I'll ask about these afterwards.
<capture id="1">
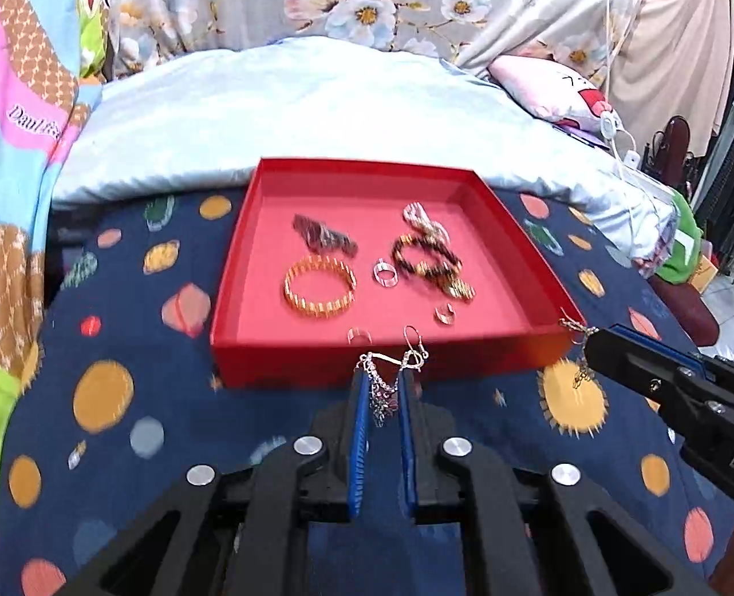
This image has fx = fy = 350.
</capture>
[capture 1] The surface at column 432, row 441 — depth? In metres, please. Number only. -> 0.083
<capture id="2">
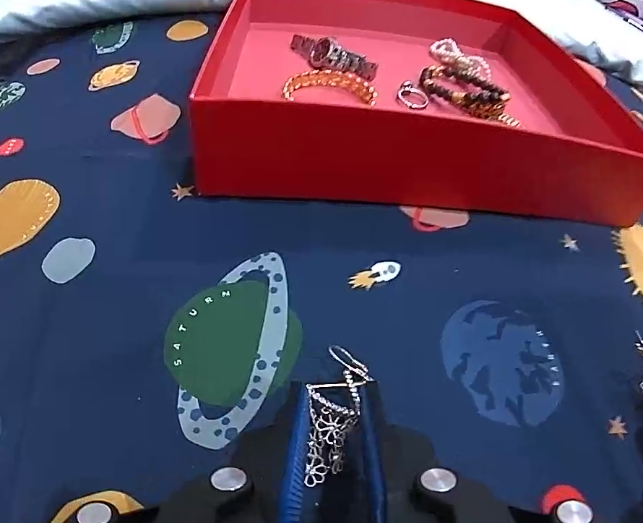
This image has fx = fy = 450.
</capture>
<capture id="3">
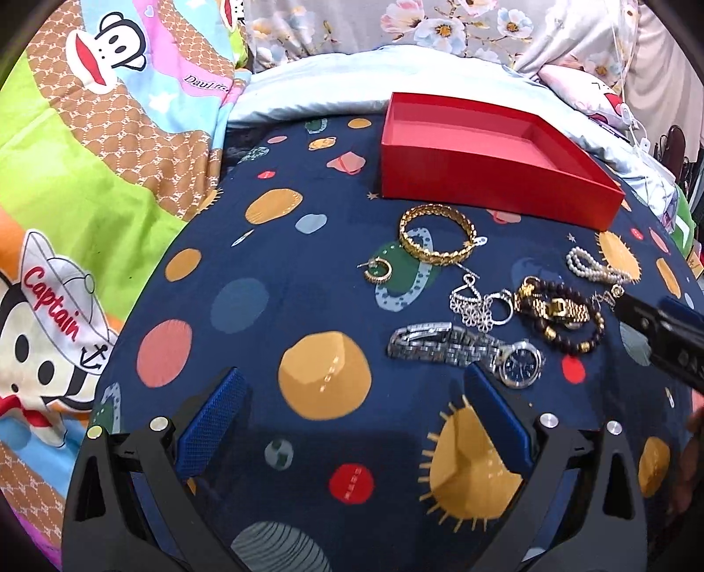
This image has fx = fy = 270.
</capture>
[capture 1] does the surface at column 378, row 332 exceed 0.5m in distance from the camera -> no
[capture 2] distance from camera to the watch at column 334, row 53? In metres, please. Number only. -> 0.279
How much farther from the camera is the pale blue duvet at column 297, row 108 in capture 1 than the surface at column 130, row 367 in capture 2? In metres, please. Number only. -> 0.364
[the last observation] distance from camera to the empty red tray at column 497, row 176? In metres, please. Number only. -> 0.177
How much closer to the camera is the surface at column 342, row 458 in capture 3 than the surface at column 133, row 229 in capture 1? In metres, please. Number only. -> 0.205
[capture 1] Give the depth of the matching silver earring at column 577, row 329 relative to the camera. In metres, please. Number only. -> 0.208
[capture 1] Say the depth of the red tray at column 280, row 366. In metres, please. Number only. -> 0.190
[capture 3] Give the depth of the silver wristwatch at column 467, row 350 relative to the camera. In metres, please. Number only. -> 0.127
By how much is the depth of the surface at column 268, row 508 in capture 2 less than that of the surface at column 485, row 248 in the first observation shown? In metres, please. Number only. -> 0.278
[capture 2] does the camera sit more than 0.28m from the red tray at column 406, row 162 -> no
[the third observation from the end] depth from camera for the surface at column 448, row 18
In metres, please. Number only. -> 0.847
